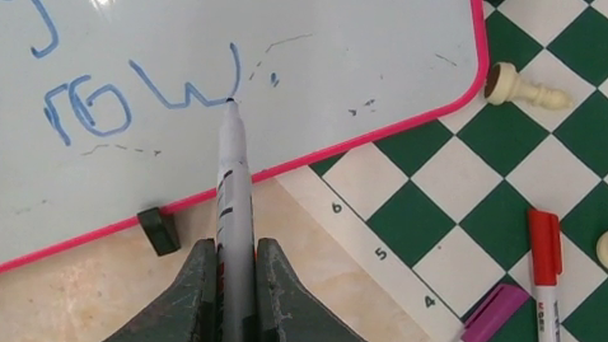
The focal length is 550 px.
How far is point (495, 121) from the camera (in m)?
0.319
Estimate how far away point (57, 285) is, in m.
0.352
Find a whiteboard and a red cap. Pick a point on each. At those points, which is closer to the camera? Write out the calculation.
Whiteboard: at (0, 24), depth: about 25.6 cm
Red cap: at (543, 221), depth: about 29.5 cm
Comparison: 25.6 < 29.5
Answer: whiteboard
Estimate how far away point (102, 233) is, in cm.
32.8
